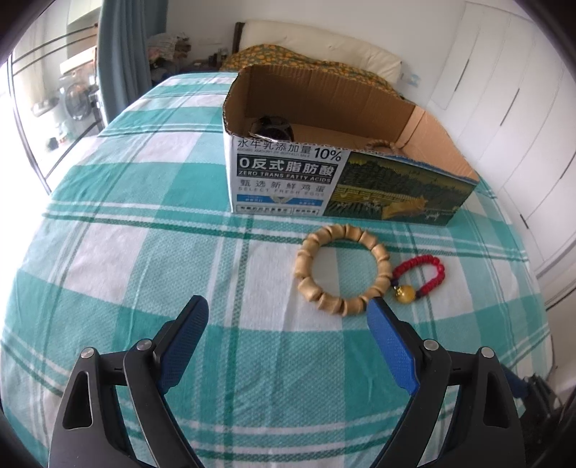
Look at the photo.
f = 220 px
<question>Tell me the distance from the viewpoint to the spot at (395, 143). Use mm.</question>
<answer>349 mm</answer>
<question>Which lies at the greater depth: the spot at (327, 250) or the spot at (191, 287)?</question>
<answer>the spot at (327, 250)</answer>
<question>Please tell me the depth of the spot at (251, 173) as seen from the camera. Use mm.</question>
<answer>164 mm</answer>
